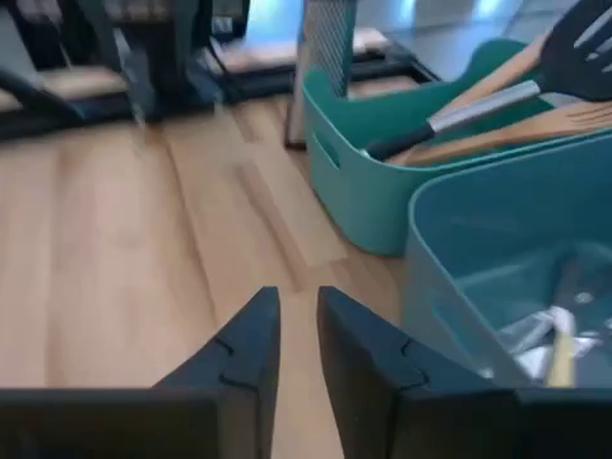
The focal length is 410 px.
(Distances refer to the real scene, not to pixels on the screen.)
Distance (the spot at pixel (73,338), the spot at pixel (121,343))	41 mm
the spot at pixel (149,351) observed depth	318 mm
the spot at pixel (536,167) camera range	336 mm
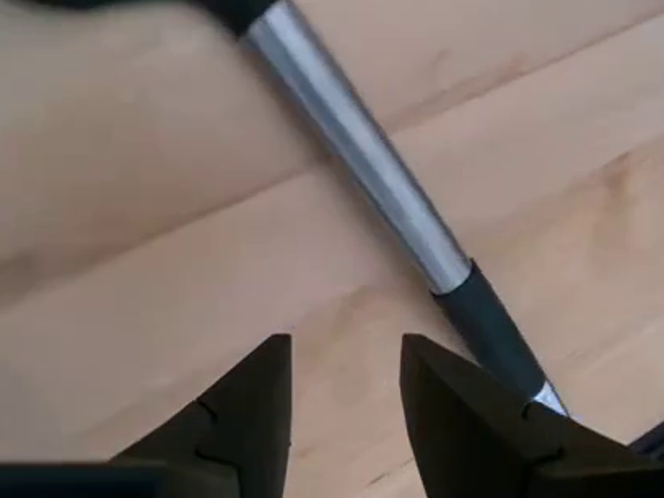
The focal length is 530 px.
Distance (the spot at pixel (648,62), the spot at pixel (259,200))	166 mm
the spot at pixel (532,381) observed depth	219 mm
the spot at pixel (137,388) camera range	169 mm
